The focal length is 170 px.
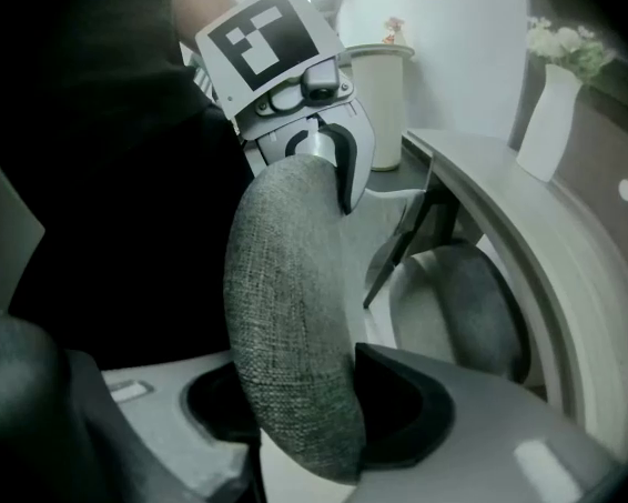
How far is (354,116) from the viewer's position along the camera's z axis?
12.1cm

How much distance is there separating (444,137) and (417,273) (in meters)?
0.368

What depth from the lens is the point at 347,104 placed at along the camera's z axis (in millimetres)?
116

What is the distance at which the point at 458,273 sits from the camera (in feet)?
1.183

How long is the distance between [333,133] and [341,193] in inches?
2.41

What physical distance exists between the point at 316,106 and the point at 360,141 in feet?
0.162

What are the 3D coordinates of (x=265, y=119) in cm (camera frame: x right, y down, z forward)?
(-4.1, -11.0, 11.8)

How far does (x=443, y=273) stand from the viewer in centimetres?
37.7

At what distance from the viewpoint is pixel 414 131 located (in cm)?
35.1

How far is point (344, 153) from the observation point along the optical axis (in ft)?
0.515

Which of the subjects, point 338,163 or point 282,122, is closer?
point 282,122

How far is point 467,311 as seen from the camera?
0.299 m

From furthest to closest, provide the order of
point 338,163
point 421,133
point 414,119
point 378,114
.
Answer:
point 414,119 → point 378,114 → point 421,133 → point 338,163

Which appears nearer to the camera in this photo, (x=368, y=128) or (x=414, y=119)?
(x=368, y=128)

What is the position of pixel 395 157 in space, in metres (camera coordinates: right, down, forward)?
(0.572, -0.675, 1.034)

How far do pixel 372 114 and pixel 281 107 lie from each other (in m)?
1.133

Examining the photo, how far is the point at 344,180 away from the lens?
6.49 inches

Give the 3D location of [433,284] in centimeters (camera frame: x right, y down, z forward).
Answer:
(30.8, 8.4, 37.1)

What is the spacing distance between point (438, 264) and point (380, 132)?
0.975 metres

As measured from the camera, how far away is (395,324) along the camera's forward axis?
1.162ft

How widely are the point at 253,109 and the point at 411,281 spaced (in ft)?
1.509

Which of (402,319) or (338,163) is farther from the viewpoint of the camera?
(402,319)

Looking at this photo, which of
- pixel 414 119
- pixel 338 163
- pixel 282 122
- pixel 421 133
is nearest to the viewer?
pixel 282 122
